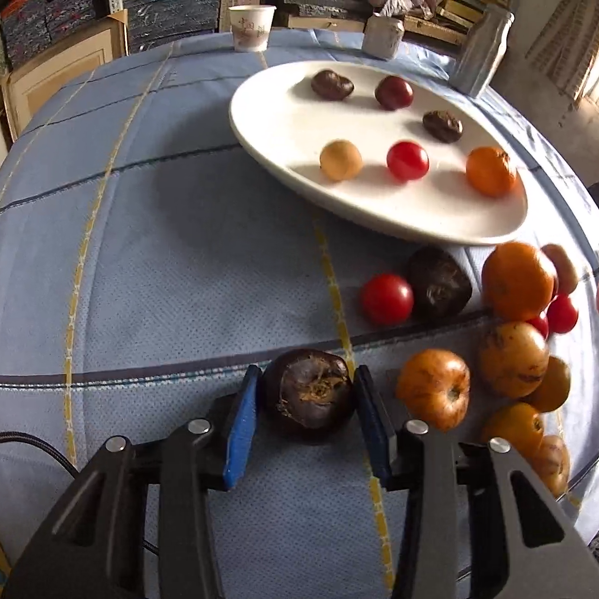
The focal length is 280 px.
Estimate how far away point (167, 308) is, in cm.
13.7
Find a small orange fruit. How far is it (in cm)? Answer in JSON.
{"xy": [517, 423], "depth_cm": 10.3}
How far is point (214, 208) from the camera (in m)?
0.166
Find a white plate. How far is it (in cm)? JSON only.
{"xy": [281, 121], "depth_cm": 19.6}
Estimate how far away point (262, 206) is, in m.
0.171
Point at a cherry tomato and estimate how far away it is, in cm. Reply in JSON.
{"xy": [386, 296], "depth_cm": 13.2}
